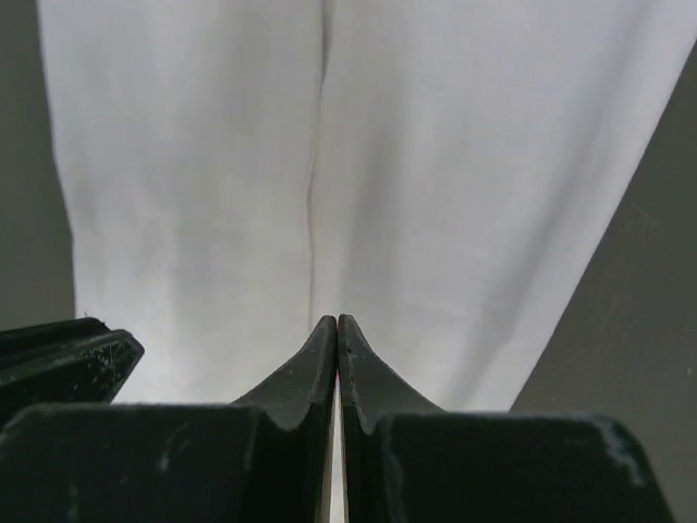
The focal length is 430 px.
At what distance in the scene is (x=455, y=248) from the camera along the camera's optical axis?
0.561 ft

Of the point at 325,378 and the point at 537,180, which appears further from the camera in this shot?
the point at 537,180

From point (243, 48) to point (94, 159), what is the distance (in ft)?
0.282

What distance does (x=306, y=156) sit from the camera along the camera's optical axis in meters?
0.169

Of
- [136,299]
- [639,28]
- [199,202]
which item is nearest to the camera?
[639,28]

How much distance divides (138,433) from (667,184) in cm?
18.0

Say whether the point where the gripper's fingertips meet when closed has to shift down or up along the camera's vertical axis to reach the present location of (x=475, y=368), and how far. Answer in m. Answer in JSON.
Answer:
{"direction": "down", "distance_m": 0.025}

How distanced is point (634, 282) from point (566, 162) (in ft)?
0.177

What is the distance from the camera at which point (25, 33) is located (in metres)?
0.179

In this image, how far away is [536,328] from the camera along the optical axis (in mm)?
174

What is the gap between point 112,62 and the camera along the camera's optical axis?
0.570ft

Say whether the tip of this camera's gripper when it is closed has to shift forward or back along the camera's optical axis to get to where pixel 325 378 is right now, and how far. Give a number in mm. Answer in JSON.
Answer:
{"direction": "back", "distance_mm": 59}

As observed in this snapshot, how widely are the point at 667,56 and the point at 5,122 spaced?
0.878ft

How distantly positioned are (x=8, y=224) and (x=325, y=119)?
0.563 feet

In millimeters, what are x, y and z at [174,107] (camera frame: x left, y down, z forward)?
(71, -65, 174)

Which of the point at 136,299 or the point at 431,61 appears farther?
the point at 136,299

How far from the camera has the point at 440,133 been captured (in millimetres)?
159

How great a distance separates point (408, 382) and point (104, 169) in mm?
167

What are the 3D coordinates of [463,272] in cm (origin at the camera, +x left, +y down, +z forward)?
(-4.7, 0.3, 17.3)

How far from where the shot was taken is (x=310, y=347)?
0.110 meters

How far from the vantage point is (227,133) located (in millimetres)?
173

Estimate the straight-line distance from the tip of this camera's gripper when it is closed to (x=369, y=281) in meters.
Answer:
0.037

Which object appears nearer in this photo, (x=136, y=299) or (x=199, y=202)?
(x=199, y=202)

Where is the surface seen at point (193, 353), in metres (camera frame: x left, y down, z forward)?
(0.077, 0.044, 0.210)

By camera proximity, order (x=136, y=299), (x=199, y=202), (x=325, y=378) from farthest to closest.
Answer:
1. (x=136, y=299)
2. (x=199, y=202)
3. (x=325, y=378)

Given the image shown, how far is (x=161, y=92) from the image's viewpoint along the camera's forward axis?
0.173 metres

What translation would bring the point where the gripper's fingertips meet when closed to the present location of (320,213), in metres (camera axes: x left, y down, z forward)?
(0.008, -0.042, 0.027)
